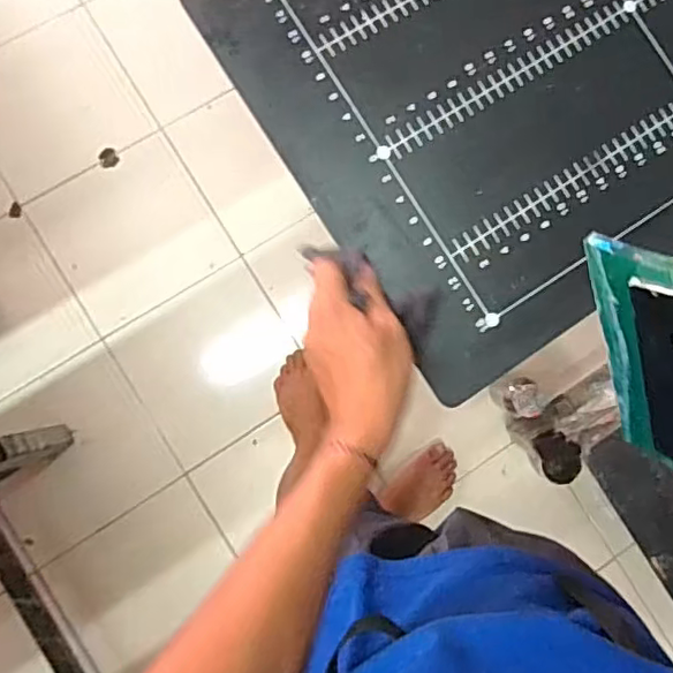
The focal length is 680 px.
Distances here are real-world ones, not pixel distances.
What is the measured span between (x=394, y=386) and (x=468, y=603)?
0.550 ft

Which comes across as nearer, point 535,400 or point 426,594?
point 426,594

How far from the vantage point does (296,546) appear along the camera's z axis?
0.42m

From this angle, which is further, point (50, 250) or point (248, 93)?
point (50, 250)

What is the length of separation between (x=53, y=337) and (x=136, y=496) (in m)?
0.36

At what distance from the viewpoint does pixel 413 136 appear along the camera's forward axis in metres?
0.53

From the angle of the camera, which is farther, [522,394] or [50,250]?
[50,250]

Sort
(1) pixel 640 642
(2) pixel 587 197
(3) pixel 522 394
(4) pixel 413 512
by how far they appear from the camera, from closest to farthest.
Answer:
1. (1) pixel 640 642
2. (2) pixel 587 197
3. (3) pixel 522 394
4. (4) pixel 413 512

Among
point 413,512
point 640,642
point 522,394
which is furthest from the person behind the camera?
point 413,512

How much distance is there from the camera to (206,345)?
4.830ft

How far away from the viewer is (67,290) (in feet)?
4.84

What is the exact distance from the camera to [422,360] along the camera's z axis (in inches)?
20.58

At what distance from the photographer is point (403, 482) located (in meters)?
1.37

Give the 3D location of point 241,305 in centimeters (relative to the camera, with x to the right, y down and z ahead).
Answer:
(-19.0, -6.9, 146.9)

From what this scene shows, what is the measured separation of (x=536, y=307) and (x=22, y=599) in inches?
48.26

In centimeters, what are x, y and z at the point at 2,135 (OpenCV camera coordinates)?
(-67.0, -41.9, 148.4)

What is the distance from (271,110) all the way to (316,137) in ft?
0.14

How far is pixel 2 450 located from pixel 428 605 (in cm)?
92.3

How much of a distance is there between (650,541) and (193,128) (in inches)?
48.86

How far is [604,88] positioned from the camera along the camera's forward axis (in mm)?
527

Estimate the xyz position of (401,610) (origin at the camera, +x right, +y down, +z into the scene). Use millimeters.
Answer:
(49, 191, 500)

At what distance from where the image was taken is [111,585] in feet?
5.21

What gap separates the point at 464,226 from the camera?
1.736 feet
